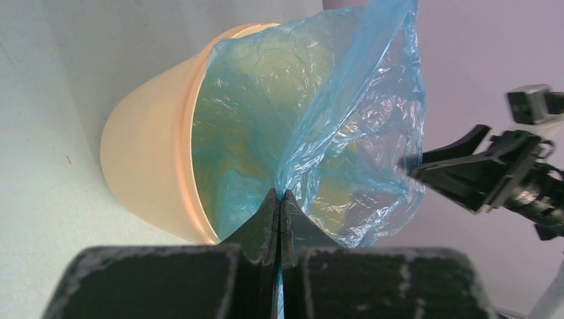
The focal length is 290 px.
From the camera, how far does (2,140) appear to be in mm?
296

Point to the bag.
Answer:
(332, 120)

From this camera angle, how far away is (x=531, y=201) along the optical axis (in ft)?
1.047

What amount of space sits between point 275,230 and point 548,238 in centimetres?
41.0

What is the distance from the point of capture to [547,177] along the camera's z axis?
0.317 meters

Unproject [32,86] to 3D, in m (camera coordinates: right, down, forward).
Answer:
(-0.278, -0.082, 0.313)

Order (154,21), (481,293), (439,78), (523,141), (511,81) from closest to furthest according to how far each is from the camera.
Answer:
(481,293) → (523,141) → (154,21) → (511,81) → (439,78)

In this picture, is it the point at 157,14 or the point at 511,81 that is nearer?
the point at 157,14

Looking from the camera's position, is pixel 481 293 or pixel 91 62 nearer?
pixel 481 293

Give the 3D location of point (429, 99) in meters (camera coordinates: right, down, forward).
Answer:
(0.365, -0.154, 0.712)

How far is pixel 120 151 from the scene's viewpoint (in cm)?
29.5

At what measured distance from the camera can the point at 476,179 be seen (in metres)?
0.321

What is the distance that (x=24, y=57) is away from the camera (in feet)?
1.013

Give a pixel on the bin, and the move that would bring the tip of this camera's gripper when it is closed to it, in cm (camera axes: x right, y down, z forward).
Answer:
(145, 166), offset (-11.9, -1.3, 10.0)

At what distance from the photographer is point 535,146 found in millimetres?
299

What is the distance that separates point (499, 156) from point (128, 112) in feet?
1.321

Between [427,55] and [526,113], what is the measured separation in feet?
1.383

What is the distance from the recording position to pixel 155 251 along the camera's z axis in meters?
0.033

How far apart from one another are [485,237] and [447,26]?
1.718ft
